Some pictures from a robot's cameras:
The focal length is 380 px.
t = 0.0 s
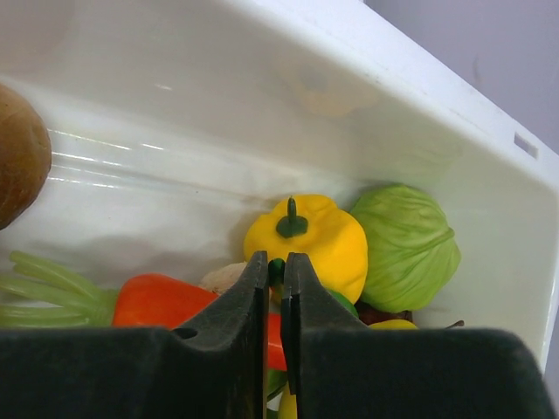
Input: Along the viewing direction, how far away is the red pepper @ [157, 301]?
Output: 18.0 cm
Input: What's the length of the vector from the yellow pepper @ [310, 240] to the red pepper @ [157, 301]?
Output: 9.4 cm
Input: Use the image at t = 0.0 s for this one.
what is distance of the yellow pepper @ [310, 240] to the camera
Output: 23.0 cm
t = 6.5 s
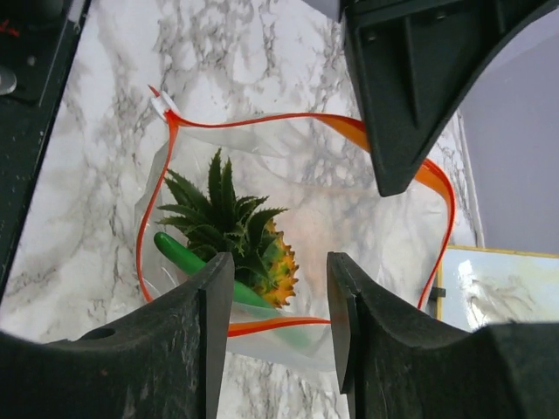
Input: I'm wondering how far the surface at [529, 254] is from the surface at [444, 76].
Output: 52.5 cm
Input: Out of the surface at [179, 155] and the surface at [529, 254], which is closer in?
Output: The surface at [179, 155]
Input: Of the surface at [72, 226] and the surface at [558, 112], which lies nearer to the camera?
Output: The surface at [72, 226]
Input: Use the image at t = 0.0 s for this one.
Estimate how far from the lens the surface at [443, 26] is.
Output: 32.7 cm
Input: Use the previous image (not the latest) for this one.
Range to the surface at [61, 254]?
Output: 20.1 cm
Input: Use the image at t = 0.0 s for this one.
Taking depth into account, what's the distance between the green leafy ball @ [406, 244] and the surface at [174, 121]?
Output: 17.3 cm
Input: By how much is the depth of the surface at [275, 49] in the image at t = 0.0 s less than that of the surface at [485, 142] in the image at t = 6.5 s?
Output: 66.9 cm
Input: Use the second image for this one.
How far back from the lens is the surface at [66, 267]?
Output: 33.7 cm
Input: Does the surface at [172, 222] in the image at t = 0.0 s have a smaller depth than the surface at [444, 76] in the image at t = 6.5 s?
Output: No
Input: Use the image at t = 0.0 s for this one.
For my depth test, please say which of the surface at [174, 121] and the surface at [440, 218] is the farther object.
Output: The surface at [440, 218]
